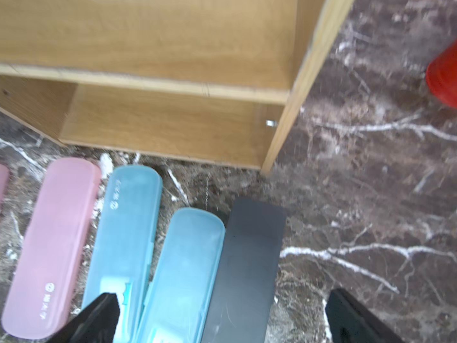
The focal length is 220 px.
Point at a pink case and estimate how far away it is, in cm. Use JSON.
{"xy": [36, 308], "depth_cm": 26.6}
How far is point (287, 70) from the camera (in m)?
0.149
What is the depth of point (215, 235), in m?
0.278
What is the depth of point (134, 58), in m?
0.161
